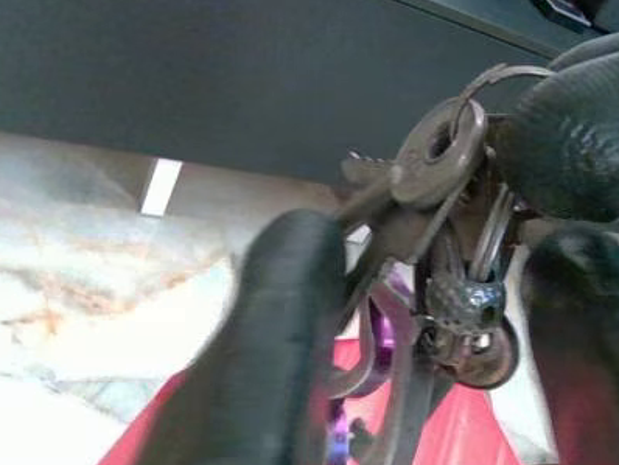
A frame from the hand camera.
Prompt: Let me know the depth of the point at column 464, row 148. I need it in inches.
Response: 3.6 in

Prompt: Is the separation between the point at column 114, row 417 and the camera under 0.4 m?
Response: nope

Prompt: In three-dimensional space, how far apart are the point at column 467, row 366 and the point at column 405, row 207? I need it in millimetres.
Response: 28 mm

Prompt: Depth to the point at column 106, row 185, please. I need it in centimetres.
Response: 112.3 cm

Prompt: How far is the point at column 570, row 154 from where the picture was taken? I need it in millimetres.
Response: 70 mm

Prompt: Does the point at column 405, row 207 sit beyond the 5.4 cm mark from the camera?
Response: yep

